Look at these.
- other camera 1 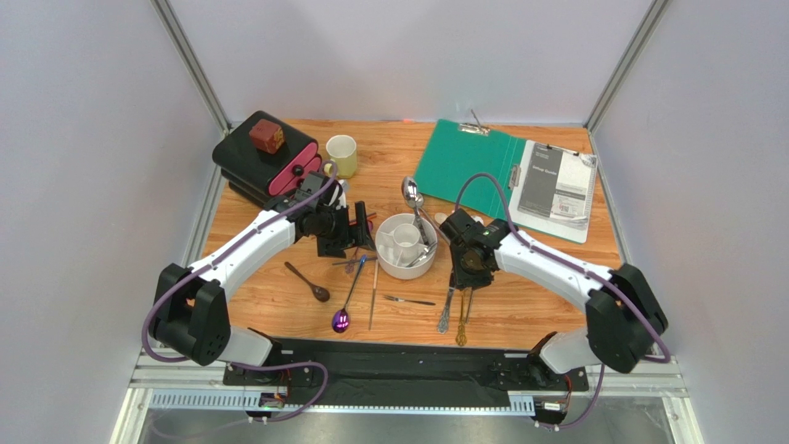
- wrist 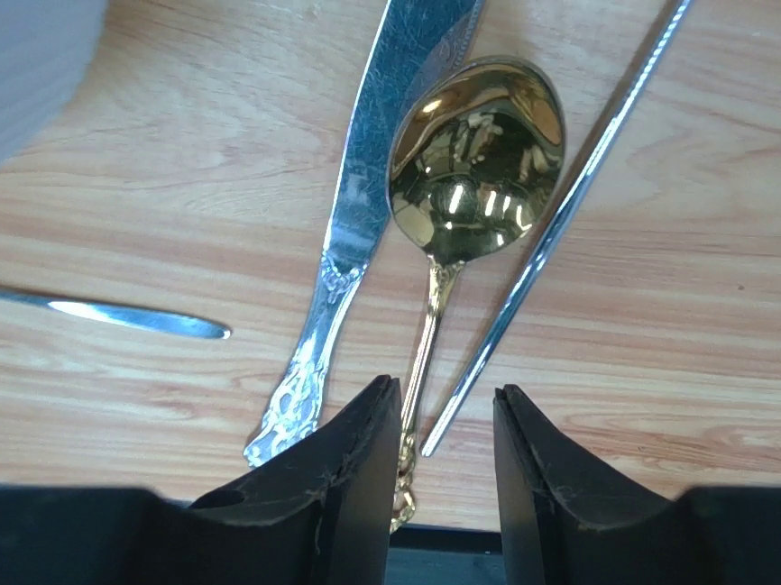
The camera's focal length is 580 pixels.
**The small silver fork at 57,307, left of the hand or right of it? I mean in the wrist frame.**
left

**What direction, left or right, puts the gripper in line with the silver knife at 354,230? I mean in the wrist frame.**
left

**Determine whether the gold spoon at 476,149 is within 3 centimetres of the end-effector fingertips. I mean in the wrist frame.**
nope

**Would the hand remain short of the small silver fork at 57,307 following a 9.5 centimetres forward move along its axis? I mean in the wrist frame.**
nope

